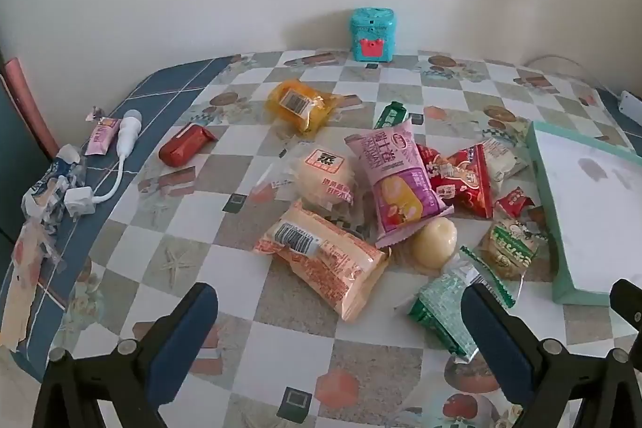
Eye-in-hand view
Question: Would the yellow packet at (298, 104) go between two walls 0.07 m apart?
Answer: yes

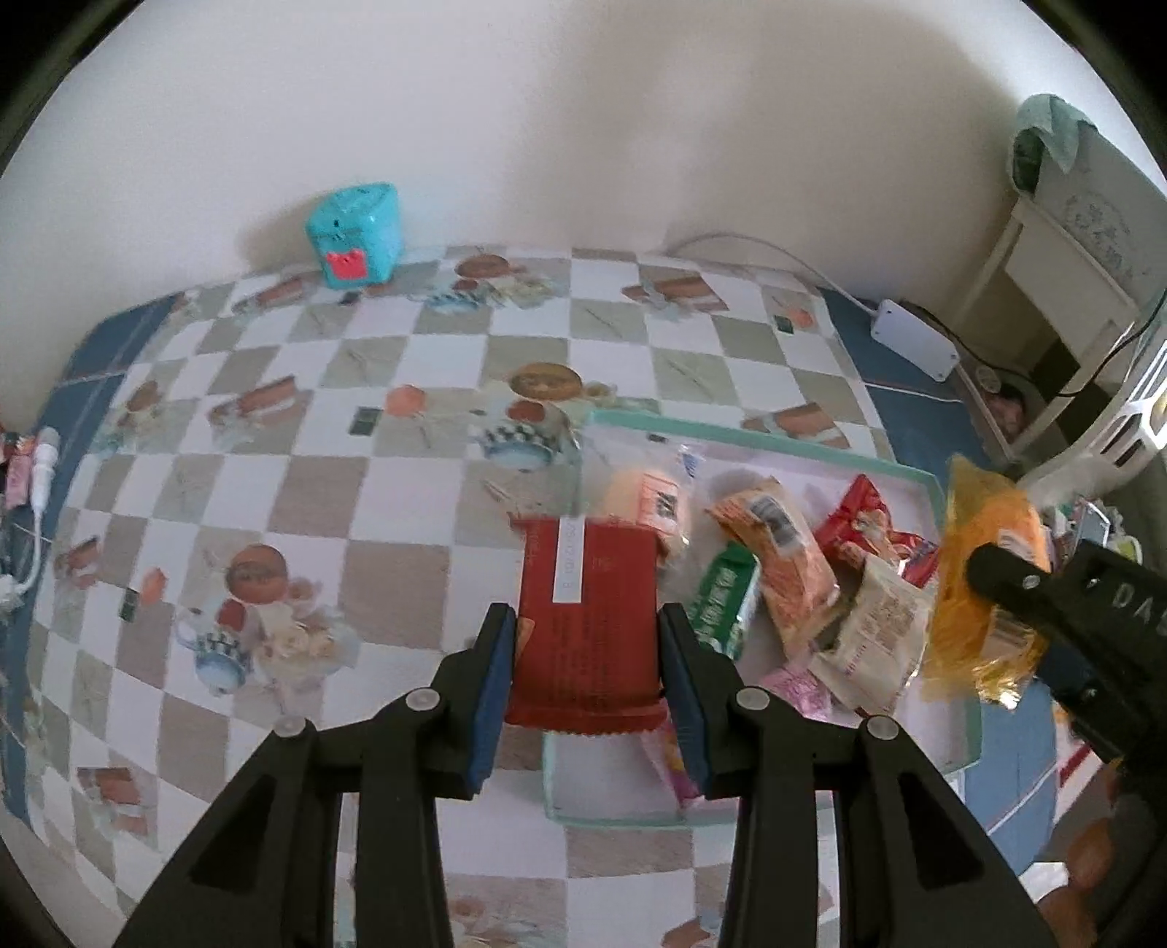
Question: Would the red packet at (585, 653) go between two walls 0.02 m apart?
Answer: no

